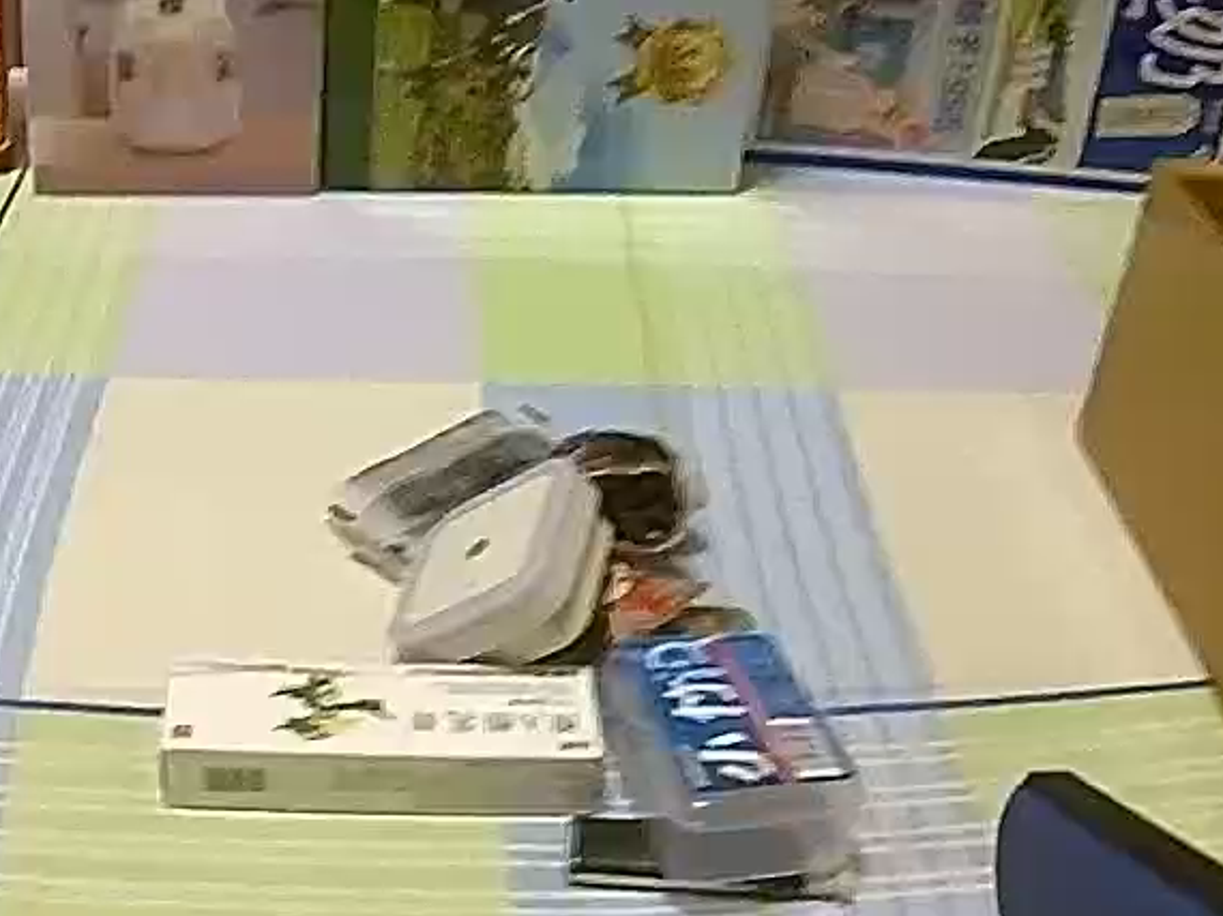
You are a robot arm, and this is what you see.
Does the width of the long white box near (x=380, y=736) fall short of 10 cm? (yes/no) yes
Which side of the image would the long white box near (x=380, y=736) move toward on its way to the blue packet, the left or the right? right
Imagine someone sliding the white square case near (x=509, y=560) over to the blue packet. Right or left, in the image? right
